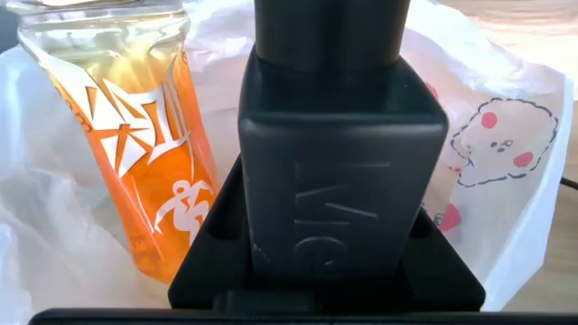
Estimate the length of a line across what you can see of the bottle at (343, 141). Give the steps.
Physical size ≈ 3.5 cm
Edge pixels: (240, 141), (442, 141)
Size in the image = 442 - 240 = 202 px
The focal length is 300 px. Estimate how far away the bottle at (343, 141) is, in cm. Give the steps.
Depth = focal length * physical size / size in the image = 300 * 3.5 / 202 = 5.2 cm
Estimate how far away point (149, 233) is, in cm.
15.4
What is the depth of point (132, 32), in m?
0.106
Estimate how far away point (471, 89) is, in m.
0.200
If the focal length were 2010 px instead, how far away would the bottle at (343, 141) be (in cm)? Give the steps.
Depth = focal length * physical size / size in the image = 2010 * 3.5 / 202 = 34.8 cm
